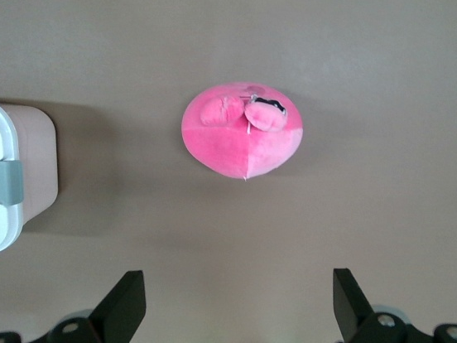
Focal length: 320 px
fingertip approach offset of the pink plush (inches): 10.7
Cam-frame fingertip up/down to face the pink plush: up
